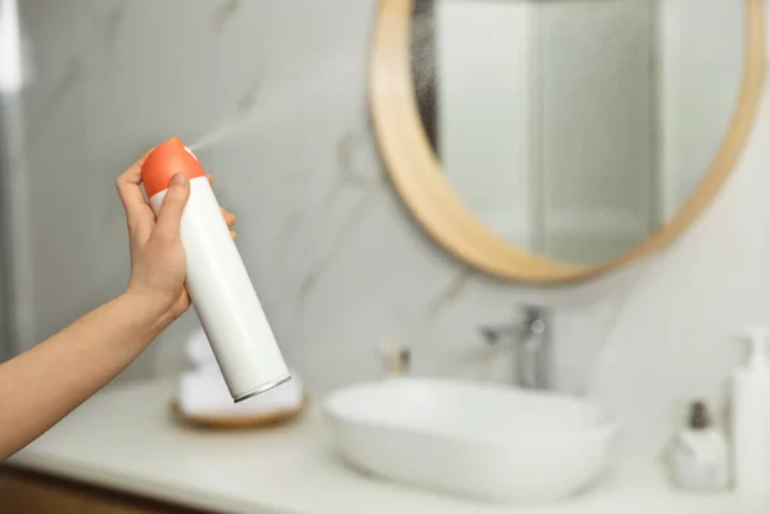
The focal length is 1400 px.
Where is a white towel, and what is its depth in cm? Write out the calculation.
Position in the image: (216, 392)
Edge pixels: (182, 375), (297, 406)
Apparent size = √((297 - 182)² + (406 - 375)²) = 119 px
Physical size ≈ 18.8 cm
Depth = focal length · physical size / apparent size = 1400 · 18.8 / 119 = 221.2 cm
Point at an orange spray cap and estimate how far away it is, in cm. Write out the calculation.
Position in the image: (168, 166)
Edge pixels: (141, 180), (191, 153)
Apparent size = √((191 - 141)² + (180 - 153)²) = 57 px
Physical size ≈ 5.9 cm
Depth = focal length · physical size / apparent size = 1400 · 5.9 / 57 = 144.9 cm
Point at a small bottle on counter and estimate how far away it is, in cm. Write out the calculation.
Position in the image: (700, 454)
Edge pixels: (697, 402), (700, 491)
Apparent size = √((700 - 697)² + (491 - 402)²) = 89 px
Physical size ≈ 11.8 cm
Depth = focal length · physical size / apparent size = 1400 · 11.8 / 89 = 185.6 cm
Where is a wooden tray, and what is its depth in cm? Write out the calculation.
Position in the image: (239, 419)
Edge pixels: (173, 416), (304, 409)
Apparent size = √((304 - 173)² + (416 - 409)²) = 131 px
Physical size ≈ 20.6 cm
Depth = focal length · physical size / apparent size = 1400 · 20.6 / 131 = 220.2 cm
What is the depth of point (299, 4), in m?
2.380
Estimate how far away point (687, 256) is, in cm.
196.8
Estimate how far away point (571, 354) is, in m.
2.105
